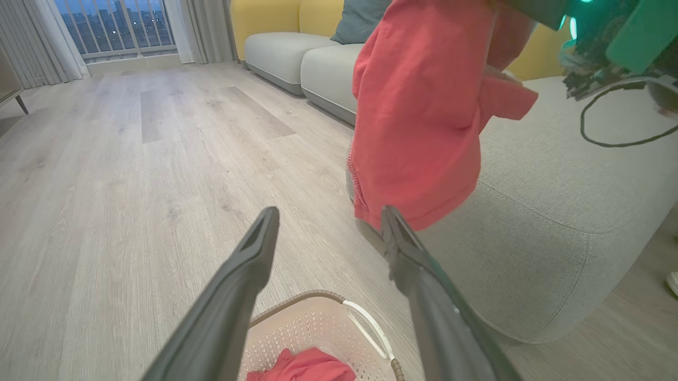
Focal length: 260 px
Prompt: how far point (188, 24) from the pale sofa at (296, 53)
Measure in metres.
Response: It comes to 2.21 metres.

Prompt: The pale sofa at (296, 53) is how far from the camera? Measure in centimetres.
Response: Roughly 178 centimetres from the viewpoint.

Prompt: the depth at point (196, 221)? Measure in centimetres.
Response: Approximately 83 centimetres.

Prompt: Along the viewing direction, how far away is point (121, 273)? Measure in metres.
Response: Around 0.66 metres.

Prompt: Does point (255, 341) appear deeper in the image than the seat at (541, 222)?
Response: yes

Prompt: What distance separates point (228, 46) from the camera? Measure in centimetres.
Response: The camera is 335 centimetres from point (228, 46).

